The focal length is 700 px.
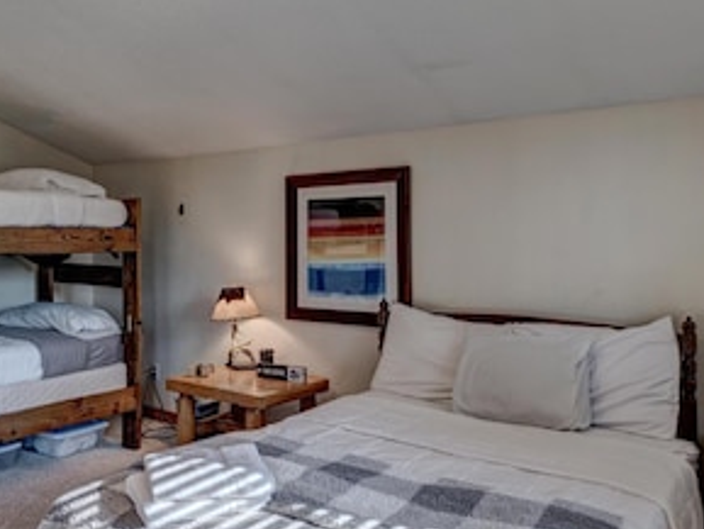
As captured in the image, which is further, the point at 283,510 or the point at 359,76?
the point at 359,76

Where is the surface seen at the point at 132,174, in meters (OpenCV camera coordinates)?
(-1.58, -0.64, 4.75)

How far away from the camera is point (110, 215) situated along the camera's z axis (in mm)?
3931

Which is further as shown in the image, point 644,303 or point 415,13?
point 644,303

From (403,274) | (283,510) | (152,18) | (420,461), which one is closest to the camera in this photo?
(283,510)

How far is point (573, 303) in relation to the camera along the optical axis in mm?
3209

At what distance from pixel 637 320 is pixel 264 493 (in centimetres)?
187

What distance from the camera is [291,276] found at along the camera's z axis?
3.99m

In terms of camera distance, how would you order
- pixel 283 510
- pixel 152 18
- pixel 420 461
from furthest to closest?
1. pixel 152 18
2. pixel 420 461
3. pixel 283 510

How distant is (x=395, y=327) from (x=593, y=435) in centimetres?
102

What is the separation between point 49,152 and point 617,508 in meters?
4.17

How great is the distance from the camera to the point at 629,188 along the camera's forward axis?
10.1ft

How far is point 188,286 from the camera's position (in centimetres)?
449

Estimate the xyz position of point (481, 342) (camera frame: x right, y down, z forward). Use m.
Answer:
(0.51, 0.32, 2.99)

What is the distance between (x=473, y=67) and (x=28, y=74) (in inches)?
90.4

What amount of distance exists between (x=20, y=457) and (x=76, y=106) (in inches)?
80.0

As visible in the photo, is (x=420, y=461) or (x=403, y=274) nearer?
(x=420, y=461)

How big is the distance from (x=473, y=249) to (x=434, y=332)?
18.2 inches

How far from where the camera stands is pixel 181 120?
12.6 ft

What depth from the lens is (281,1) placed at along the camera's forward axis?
256 cm

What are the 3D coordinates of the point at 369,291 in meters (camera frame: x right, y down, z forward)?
(0.06, 0.14, 3.75)

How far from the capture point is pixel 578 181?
10.5 ft

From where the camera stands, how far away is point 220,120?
375 cm
